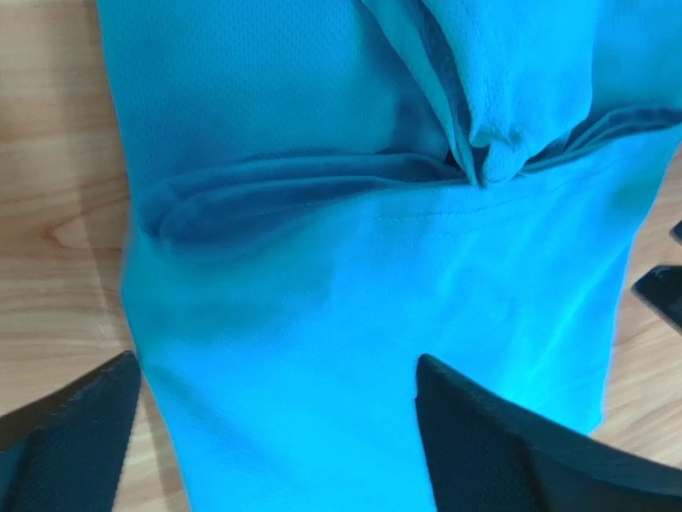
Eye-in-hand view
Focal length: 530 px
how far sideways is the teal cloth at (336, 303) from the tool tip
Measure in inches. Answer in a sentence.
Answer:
The sideways correction needed to align the end effector with the teal cloth at (336, 303) is 0.8 inches to the right.
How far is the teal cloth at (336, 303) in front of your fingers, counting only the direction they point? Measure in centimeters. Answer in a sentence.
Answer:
For the fingertips to be even with the teal cloth at (336, 303), the arm must advance 3.2 centimeters.
